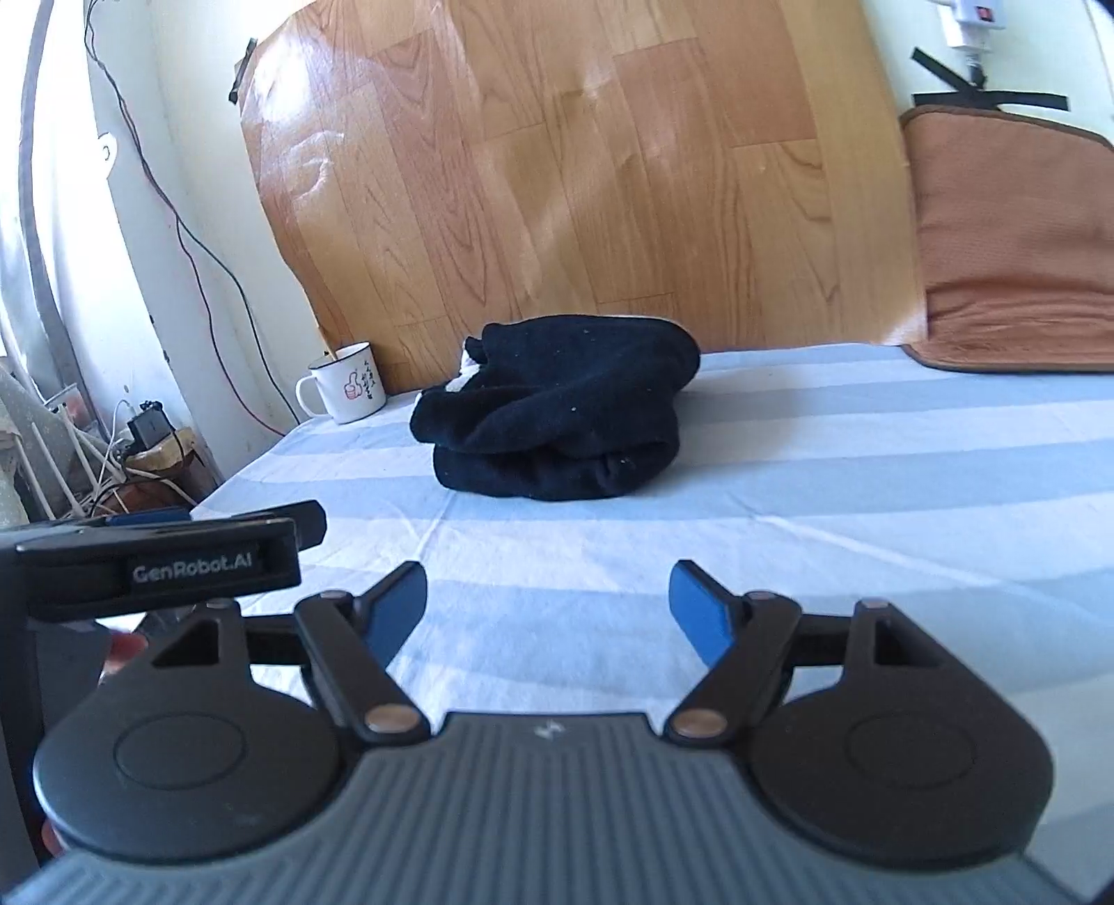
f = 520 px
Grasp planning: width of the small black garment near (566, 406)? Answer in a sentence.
I'd put it at 16.7cm.
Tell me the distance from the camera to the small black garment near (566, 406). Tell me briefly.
30.3cm, roughly.
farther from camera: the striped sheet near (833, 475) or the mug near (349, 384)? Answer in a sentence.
The mug is the farther one.
